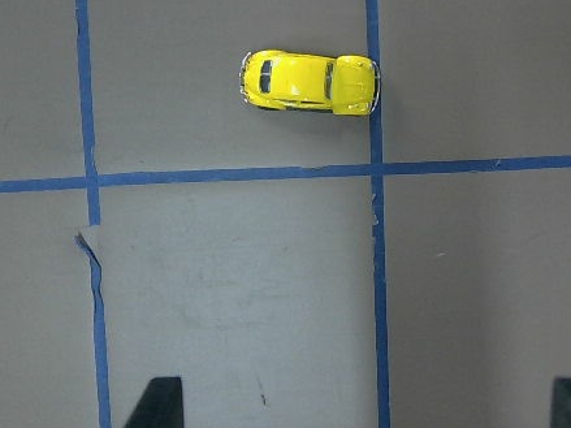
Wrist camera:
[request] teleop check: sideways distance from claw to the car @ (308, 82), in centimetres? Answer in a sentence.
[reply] With respect to the gripper tips, the lateral displacement of the car @ (308, 82) is 1.8 cm to the left.
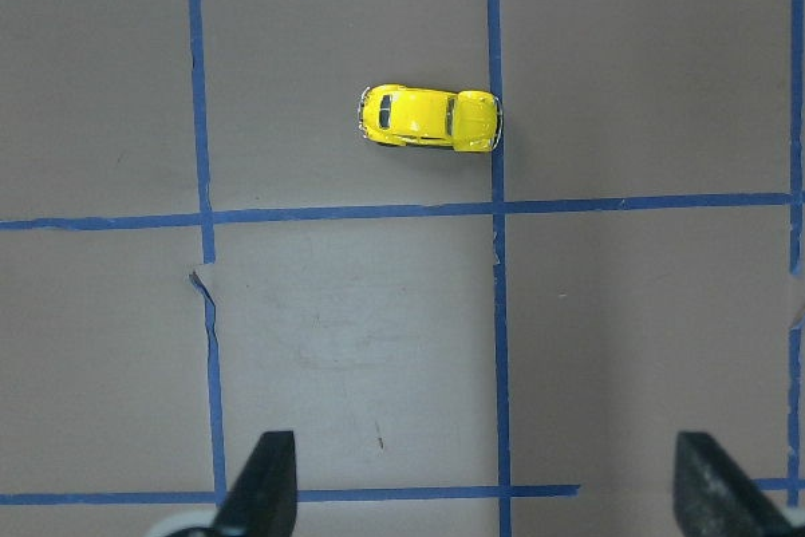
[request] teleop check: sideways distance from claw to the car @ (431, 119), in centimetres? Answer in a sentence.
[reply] With respect to the gripper tips, the lateral displacement of the car @ (431, 119) is 1.3 cm to the left.
